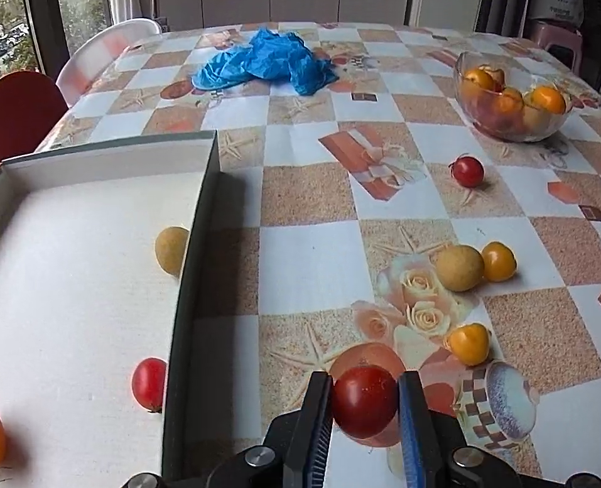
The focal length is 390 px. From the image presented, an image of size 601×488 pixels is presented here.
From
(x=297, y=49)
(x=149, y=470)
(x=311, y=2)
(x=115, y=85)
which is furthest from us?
(x=311, y=2)

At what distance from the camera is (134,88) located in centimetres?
42.1

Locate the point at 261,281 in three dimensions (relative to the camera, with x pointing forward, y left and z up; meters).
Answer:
(0.215, 0.022, -0.020)

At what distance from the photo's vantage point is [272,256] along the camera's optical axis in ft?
0.749

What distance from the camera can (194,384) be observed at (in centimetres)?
17.4

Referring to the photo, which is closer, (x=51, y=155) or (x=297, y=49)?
(x=51, y=155)

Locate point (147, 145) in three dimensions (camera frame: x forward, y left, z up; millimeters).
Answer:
(270, 116, 75)

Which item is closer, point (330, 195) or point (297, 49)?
point (330, 195)

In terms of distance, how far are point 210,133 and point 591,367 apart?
11.35 inches

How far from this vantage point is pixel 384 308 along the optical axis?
0.654 ft

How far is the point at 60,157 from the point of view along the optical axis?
0.269m

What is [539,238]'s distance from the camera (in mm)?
231

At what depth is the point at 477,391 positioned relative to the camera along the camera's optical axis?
0.163 meters

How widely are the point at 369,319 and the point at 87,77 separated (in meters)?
1.365

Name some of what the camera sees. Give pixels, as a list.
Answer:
- red chair (15, 114)

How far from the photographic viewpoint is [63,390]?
0.541 feet

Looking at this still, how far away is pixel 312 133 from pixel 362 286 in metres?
0.164

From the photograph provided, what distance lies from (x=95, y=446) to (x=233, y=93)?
1.144ft
